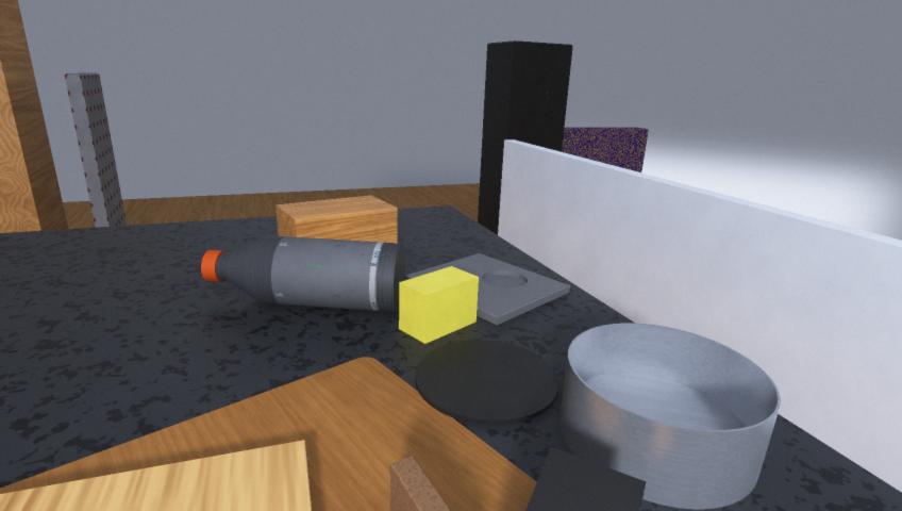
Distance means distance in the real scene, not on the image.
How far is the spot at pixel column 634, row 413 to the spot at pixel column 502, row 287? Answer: ~10.4 inches
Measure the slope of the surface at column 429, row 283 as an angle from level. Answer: ~0°
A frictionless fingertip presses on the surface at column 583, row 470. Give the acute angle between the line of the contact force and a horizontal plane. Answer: ~68°
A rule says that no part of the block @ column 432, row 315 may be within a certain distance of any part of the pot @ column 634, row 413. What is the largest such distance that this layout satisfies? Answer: ~4.8 inches
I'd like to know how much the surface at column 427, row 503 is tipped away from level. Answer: ~0°
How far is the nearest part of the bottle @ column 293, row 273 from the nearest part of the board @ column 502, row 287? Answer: ~1.0 inches
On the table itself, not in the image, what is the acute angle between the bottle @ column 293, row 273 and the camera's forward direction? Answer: ~86°
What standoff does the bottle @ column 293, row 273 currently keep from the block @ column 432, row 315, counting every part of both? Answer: ~0.4 inches
